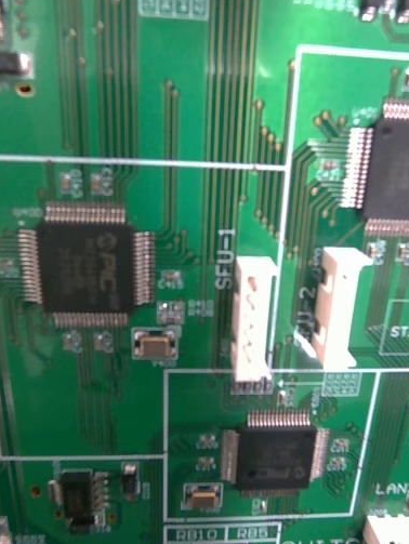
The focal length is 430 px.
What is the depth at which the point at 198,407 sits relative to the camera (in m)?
0.052

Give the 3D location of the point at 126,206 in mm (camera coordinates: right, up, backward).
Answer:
(-8, 7, -44)

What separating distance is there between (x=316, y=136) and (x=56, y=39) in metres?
0.026

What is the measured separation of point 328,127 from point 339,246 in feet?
0.041

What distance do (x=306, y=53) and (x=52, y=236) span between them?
1.22 inches

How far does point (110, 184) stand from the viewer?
4.4 centimetres

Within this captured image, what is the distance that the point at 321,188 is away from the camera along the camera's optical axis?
0.147ft

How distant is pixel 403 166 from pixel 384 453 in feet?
0.124

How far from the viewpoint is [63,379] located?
50 mm

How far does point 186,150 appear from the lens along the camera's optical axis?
0.141 ft

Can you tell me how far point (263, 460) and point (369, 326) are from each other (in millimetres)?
22

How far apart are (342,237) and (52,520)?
0.173ft

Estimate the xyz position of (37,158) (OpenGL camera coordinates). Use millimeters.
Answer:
(-16, 11, -43)

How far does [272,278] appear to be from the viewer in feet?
0.155

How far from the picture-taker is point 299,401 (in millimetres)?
53

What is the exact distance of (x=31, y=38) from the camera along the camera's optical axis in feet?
0.129

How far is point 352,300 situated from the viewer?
4.4 centimetres

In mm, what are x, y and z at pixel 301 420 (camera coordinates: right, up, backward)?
(12, -19, -54)
